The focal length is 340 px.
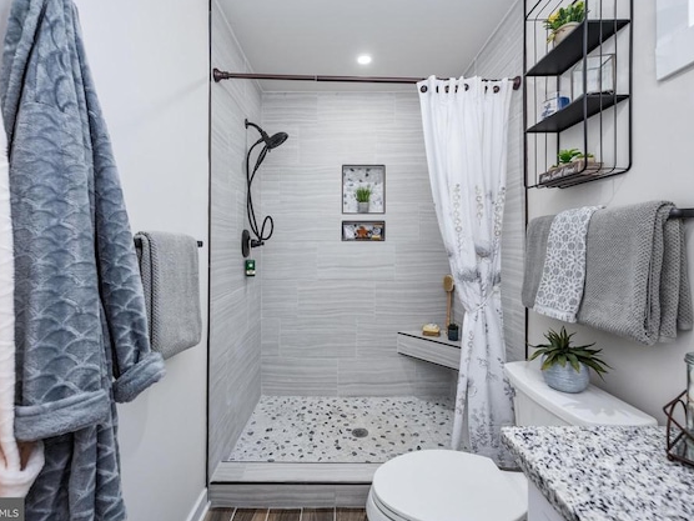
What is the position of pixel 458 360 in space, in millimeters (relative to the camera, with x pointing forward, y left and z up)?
(2274, -728, -654)

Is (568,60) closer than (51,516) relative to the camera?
No

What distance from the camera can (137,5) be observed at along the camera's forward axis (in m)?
1.04

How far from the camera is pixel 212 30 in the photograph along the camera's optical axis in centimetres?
166

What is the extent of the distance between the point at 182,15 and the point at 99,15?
0.58 meters

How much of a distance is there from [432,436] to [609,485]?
5.62 feet

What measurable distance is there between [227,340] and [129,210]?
107cm

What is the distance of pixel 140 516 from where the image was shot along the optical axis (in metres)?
1.06

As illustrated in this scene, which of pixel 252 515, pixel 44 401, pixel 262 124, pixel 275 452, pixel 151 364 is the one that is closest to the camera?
pixel 44 401

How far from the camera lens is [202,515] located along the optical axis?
1.57 m

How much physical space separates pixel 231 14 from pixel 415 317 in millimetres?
2268

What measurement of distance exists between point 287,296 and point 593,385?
1955 millimetres

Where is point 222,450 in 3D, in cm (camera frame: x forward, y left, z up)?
(179, 66, -100)

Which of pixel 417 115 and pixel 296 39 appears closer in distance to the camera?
pixel 296 39

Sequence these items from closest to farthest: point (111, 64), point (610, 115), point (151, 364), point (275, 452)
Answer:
point (151, 364) → point (111, 64) → point (610, 115) → point (275, 452)

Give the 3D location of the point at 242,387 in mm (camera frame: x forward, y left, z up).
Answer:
(2185, 671, -817)

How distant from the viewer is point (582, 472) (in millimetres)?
615

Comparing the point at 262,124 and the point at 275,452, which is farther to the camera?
the point at 262,124

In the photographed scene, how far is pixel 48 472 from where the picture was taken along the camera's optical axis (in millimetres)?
592

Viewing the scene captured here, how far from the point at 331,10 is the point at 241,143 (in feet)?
2.95

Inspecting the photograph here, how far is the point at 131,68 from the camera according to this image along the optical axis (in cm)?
101

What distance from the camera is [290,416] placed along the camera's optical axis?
2364mm

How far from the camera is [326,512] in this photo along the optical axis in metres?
1.63
